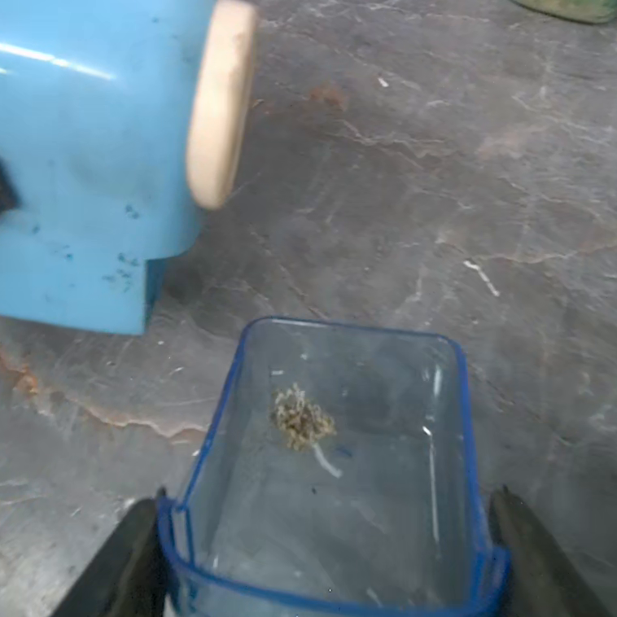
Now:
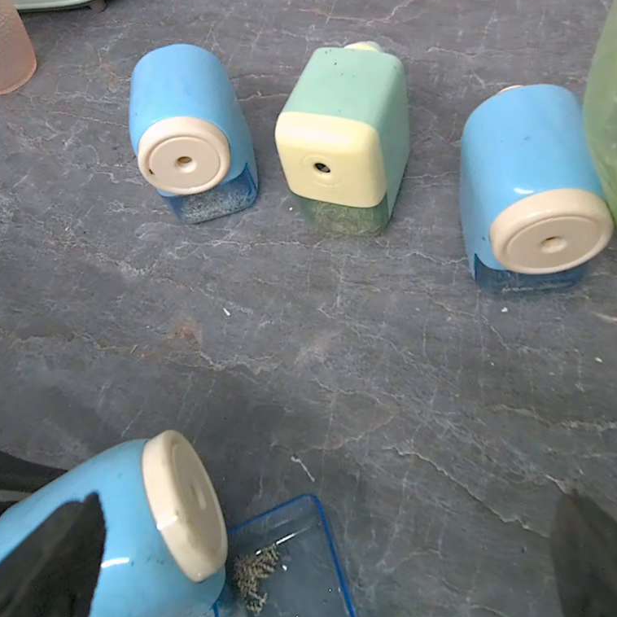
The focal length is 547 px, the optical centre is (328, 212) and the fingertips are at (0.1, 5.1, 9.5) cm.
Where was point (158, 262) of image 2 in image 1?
[295, 17]
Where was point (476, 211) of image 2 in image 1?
out of view
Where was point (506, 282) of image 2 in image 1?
out of view
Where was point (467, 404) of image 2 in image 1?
out of view
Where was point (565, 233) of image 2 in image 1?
out of view
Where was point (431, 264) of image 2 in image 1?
out of view
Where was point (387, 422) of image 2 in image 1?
[612, 244]
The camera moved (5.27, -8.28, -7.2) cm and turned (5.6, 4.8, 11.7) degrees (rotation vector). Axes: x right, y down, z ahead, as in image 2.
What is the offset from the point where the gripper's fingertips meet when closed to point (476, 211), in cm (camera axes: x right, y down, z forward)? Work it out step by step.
In image 1: out of view, so can't triangulate
Depth: about 25.1 cm
Right of the camera = (x - centre x) * depth / focal length = (476 - 328) * 25.1 / 547 = 6.8 cm
Down from the camera = (y - centre y) * depth / focal length = (211 - 212) * 25.1 / 547 = 0.0 cm
From the fingertips = (right, down, depth) - fingertips = (6.8, 0.0, 25.1) - (0.1, 5.1, 9.5) = (6.7, -5.1, 15.6) cm
Between the fingers? no
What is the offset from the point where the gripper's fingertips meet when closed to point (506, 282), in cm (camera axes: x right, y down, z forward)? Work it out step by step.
In image 1: out of view, so can't triangulate
Depth: about 26.4 cm
Right of the camera: about 8.6 cm
Down from the camera: about 3.1 cm
From the fingertips = (right, down, depth) - fingertips = (8.6, 3.1, 26.4) - (0.1, 5.1, 9.5) = (8.5, -2.0, 16.9) cm
Between the fingers? no
